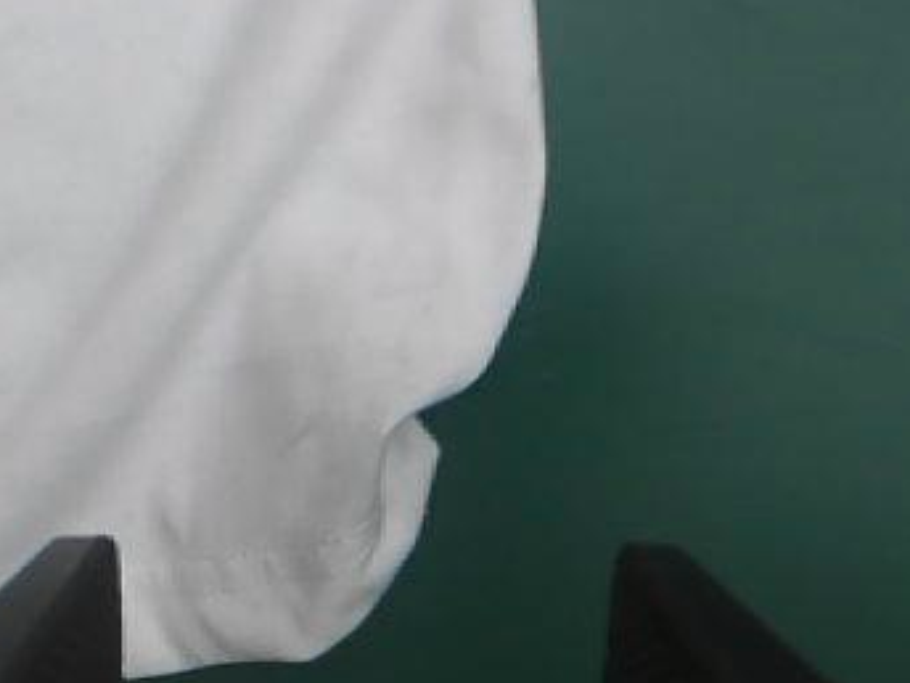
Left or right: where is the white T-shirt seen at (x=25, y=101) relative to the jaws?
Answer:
left
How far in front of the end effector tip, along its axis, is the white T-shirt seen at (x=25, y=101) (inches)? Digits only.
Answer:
4.6
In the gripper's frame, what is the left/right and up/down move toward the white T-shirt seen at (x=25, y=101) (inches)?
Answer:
2.2 left / 1.0 up
